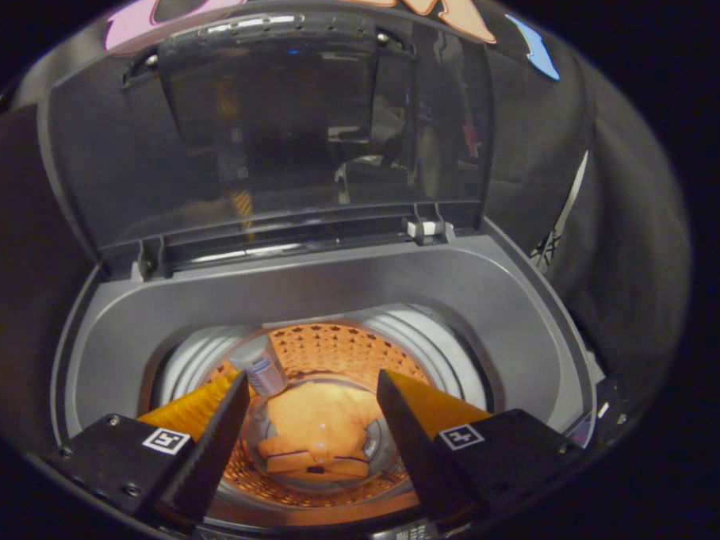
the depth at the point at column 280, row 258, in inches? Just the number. 6.8
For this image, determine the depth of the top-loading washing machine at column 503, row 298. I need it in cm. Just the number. 18.2
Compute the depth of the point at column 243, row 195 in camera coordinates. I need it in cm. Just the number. 15.8
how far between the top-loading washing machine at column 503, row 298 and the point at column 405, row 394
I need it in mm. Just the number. 122
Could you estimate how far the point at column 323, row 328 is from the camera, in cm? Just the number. 20.9
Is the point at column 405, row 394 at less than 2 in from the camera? no
